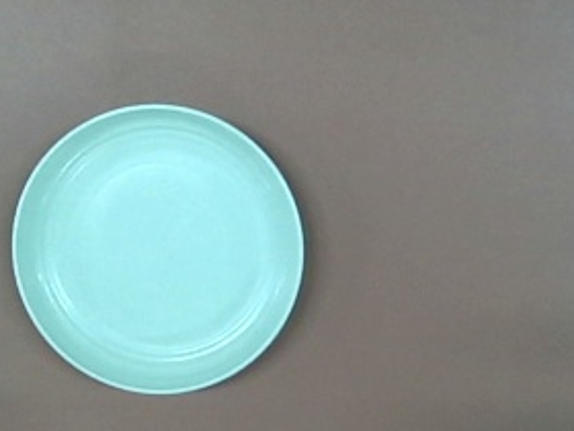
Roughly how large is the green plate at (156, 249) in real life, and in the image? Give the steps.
Actual size ≈ 20.0 cm
Edge pixels: (13, 250), (304, 250)
Size in the image = 304 - 13 = 291 px
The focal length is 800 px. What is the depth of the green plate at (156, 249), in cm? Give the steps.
Depth = focal length × actual size / size in the image = 800 × 20.0 / 291 = 55.0 cm
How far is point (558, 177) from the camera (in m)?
0.55
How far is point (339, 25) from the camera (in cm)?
53.8
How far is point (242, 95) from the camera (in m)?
0.55
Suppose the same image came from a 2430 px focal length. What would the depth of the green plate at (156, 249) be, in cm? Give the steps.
Depth = focal length × actual size / size in the image = 2430 × 20.0 / 291 = 167.0 cm
